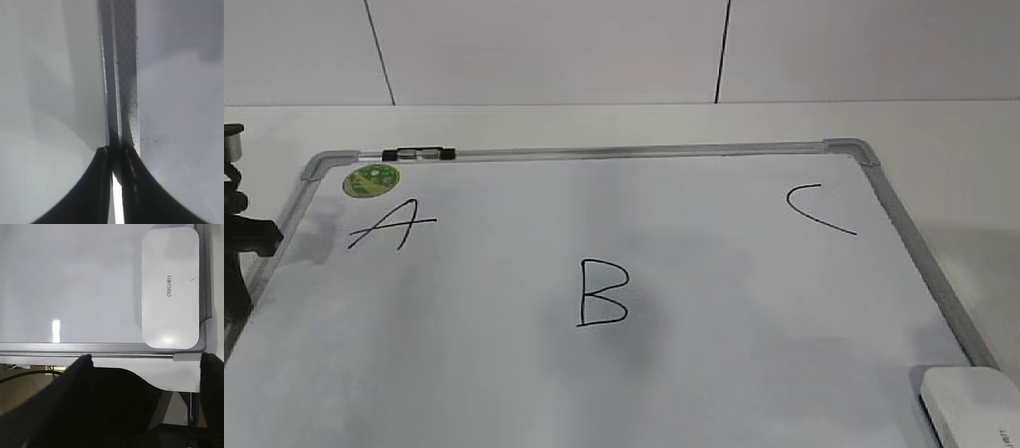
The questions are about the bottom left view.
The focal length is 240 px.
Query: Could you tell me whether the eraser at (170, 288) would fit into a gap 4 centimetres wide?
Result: no
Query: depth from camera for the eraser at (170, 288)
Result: 25.3 centimetres or so.
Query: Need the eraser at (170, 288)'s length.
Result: That's around 12.9 centimetres.
